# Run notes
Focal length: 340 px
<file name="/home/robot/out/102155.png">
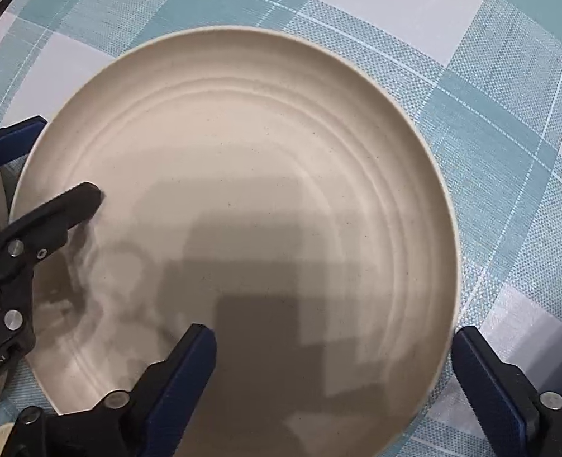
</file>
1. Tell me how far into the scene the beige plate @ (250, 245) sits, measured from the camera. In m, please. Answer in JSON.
{"estimate_m": 0.133}
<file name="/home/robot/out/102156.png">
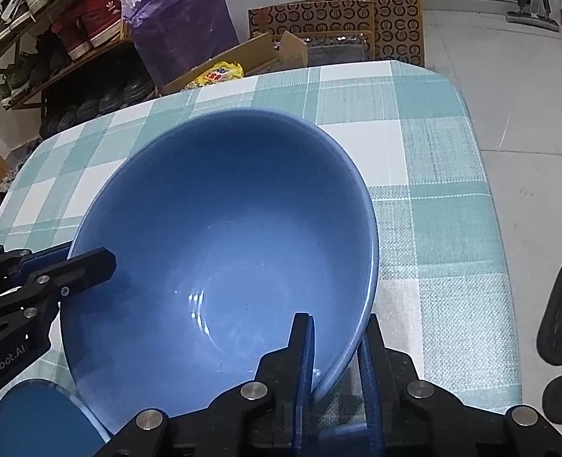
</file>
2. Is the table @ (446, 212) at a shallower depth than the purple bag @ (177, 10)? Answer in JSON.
{"estimate": true}
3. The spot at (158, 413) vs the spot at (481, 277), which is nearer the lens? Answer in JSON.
{"estimate": "spot at (158, 413)"}
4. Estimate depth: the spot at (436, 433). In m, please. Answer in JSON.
{"estimate_m": 0.057}
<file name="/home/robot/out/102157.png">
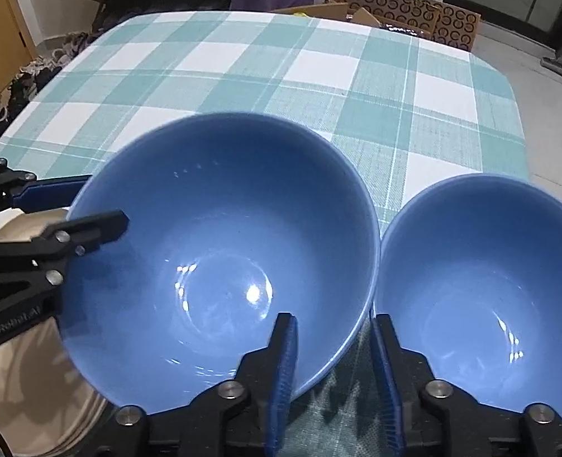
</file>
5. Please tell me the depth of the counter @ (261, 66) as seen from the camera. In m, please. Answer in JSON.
{"estimate_m": 0.396}
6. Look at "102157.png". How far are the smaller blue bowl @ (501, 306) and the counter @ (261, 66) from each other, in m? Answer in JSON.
{"estimate_m": 0.371}
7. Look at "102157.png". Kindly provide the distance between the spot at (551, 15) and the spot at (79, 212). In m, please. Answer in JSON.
{"estimate_m": 1.993}
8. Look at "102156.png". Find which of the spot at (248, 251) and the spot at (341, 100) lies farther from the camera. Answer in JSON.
{"estimate": "spot at (341, 100)"}
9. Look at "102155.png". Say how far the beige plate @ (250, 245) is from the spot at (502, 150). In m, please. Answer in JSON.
{"estimate_m": 0.117}
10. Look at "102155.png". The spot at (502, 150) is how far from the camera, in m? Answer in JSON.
{"estimate_m": 0.127}
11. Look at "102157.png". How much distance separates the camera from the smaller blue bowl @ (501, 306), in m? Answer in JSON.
{"estimate_m": 0.207}
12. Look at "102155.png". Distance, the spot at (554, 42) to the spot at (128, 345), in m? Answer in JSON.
{"estimate_m": 0.270}
